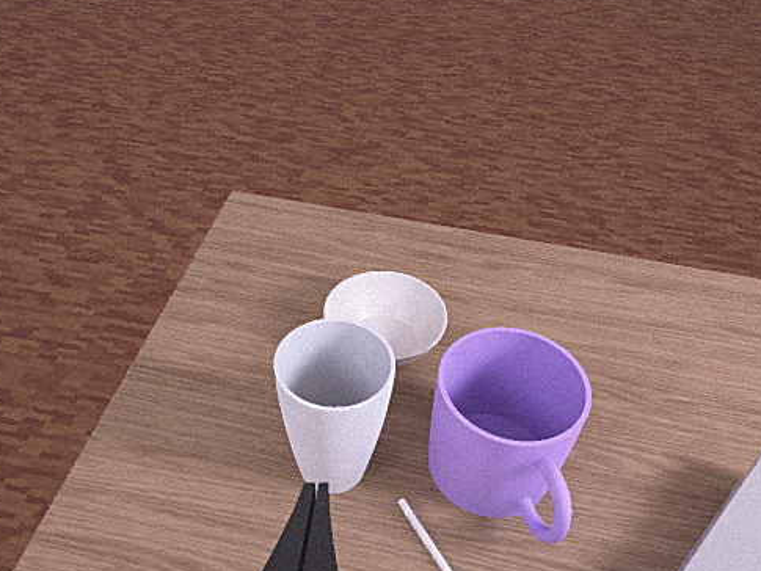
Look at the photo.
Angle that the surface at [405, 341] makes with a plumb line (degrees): 90
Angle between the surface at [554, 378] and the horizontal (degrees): 89
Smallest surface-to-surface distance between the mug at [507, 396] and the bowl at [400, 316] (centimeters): 4
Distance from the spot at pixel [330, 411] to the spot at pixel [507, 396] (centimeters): 17
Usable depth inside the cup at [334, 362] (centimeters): 11
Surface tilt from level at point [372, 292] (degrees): 58
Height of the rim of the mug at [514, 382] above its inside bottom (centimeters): 9
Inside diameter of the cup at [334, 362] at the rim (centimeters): 7
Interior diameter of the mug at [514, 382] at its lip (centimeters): 9
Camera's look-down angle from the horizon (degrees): 43
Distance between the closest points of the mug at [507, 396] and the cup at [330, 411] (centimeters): 3
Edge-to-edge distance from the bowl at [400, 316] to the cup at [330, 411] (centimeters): 5
